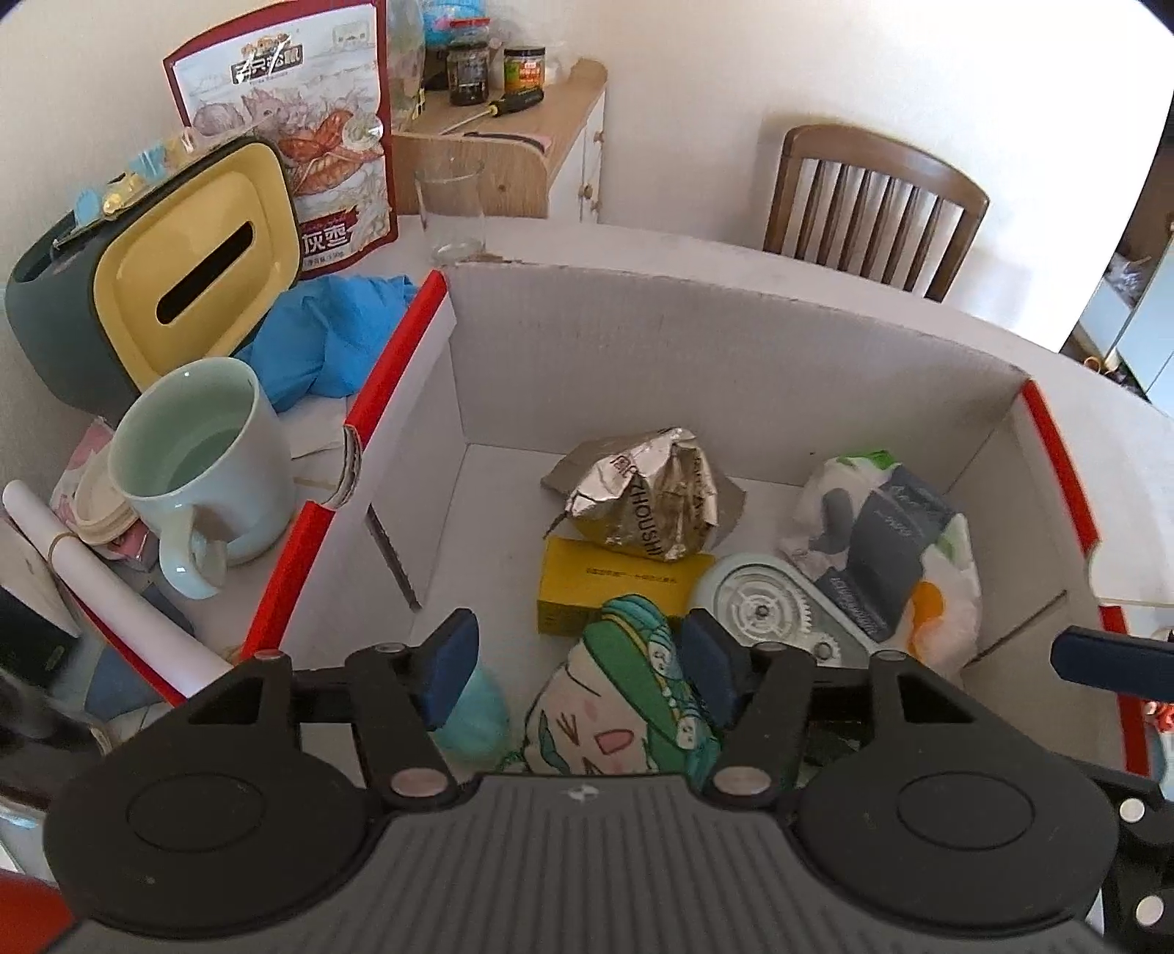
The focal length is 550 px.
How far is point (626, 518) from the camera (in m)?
0.204
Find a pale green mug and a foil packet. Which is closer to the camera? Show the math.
Pale green mug: at (197, 439), depth ≈ 23.6 cm
Foil packet: at (646, 494), depth ≈ 20.0 cm
Compare the depths: 20.0 < 23.6
Answer: foil packet
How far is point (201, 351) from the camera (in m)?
0.279
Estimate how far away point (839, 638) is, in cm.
18.6
